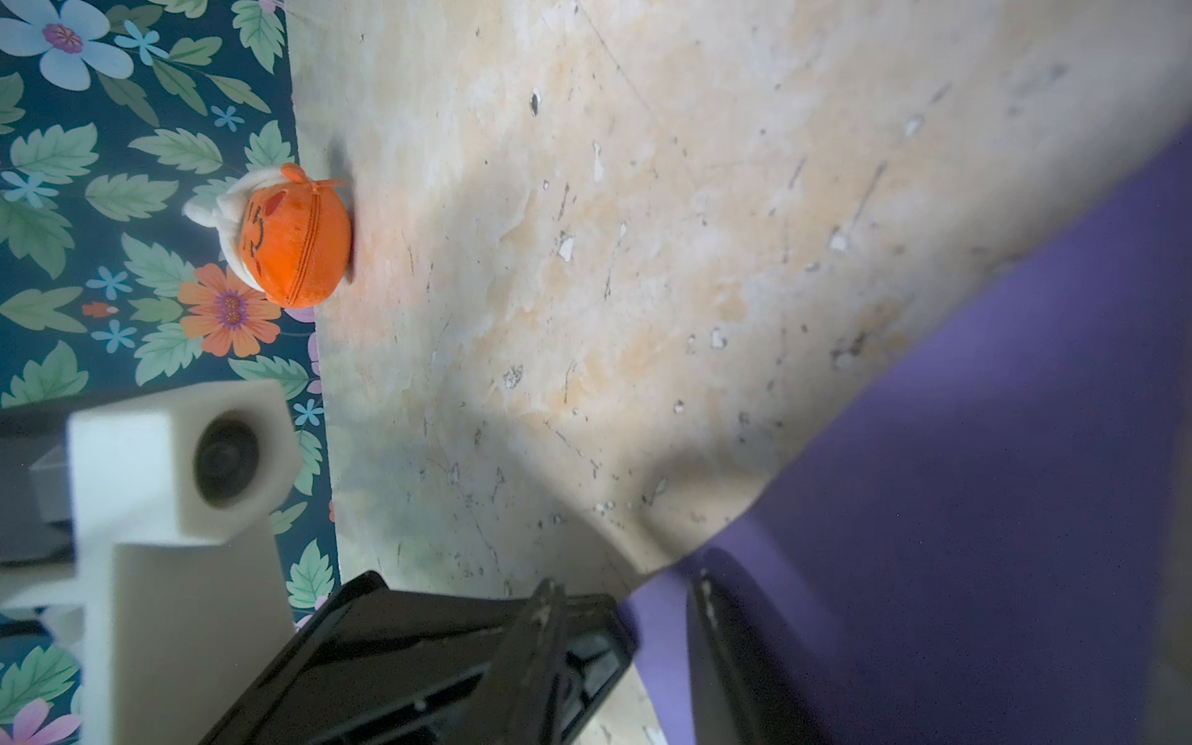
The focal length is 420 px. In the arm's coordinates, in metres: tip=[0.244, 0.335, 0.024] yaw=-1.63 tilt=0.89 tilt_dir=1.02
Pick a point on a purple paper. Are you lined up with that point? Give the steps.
Purple paper: at (941, 565)
Spot straight below the gripper: (655, 577)
Gap right in the image ≈ 0.056 m
Gap up in the image ≈ 0.026 m
Image right, in the arm's axes = (cos(yaw), sin(yaw)) = (cos(-1.63), sin(-1.63)) = (-0.059, -0.998)
Image up, in the arm's axes = (-sin(yaw), cos(yaw)) = (0.998, -0.059)
Move = gap right × image right + gap up × image up = 0.056 × (-0.059, -0.998) + 0.026 × (0.998, -0.059) = (0.023, -0.057) m
New position = tip + move = (0.244, 0.335) + (0.023, -0.057) = (0.267, 0.278) m
Length of the move = √(0.023² + (-0.057)²) = 0.061 m
Lined up (within 0.02 m)? 0.061 ≥ 0.02, so no
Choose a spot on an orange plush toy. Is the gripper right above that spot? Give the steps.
Orange plush toy: at (279, 218)
Spot straight below the gripper: (655, 577)
Gap right in the image ≈ -0.293 m
Gap up in the image ≈ 0.123 m
Image right, in the arm's axes = (cos(yaw), sin(yaw)) = (cos(-1.63), sin(-1.63)) = (-0.059, -0.998)
Image up, in the arm's axes = (-sin(yaw), cos(yaw)) = (0.998, -0.059)
Move = gap right × image right + gap up × image up = -0.293 × (-0.059, -0.998) + 0.123 × (0.998, -0.059) = (0.140, 0.285) m
New position = tip + move = (0.244, 0.335) + (0.140, 0.285) = (0.384, 0.620) m
Length of the move = √(0.140² + 0.285²) = 0.318 m
Lined up (within 0.02 m)? 0.318 ≥ 0.02, so no
